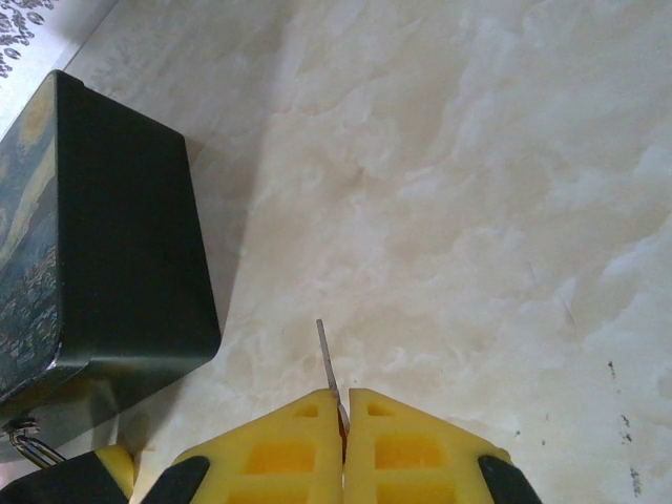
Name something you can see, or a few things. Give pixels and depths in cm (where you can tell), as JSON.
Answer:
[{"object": "tabletop", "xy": [471, 210], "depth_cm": 16.6}, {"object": "key", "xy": [329, 362]}]

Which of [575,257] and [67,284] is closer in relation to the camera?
[575,257]

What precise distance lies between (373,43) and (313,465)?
0.209 metres

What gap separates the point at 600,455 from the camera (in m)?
0.127

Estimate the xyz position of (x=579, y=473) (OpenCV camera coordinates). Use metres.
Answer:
(0.077, 0.069, 0.129)

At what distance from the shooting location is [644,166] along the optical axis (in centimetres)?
13.5

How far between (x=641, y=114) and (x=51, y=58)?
585 mm

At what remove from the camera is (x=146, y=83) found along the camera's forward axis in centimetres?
35.2

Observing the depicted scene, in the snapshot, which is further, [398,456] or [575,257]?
[575,257]

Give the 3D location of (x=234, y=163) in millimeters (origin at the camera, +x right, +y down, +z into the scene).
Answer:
(-64, -59, 260)

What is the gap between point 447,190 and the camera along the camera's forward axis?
17.4 cm

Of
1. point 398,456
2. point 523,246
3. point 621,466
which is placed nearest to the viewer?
point 398,456

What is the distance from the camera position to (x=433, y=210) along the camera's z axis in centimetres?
17.6

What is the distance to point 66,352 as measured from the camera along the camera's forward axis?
0.550 feet

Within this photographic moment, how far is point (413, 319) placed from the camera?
172 mm

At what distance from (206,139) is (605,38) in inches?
9.10

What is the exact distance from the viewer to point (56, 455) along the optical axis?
0.243m

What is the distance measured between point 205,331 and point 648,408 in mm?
198
